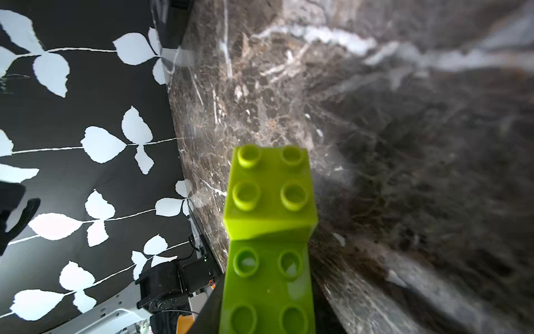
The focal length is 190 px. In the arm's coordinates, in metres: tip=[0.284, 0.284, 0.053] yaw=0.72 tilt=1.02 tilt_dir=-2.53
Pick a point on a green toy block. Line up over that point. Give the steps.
Green toy block: at (267, 297)
Where the gripper would land: (322, 247)
Error right in the picture ≈ 0.023 m, ignoring height (the point only appears left of the landing spot because of the viewpoint)
Error up in the picture ≈ 0.023 m, ignoring height (the point only appears below the landing spot because of the viewpoint)
Picture right, in the arm's axes = (cos(yaw), sin(yaw)) = (cos(0.72), sin(0.72)) = (0.752, 0.659)
Picture up, in the arm's axes = (-sin(yaw), cos(yaw)) = (-0.659, 0.752)
Move = error right × picture right + error up × picture up = 0.023 × (0.752, 0.659) + 0.023 × (-0.659, 0.752) = (0.002, 0.032) m
Goal = tip + move = (0.284, 0.284) + (0.002, 0.032) = (0.286, 0.316) m
Distance to move = √(0.002² + 0.032²) = 0.032 m
Already lined up (within 0.02 m)? 0.032 ≥ 0.02, so no
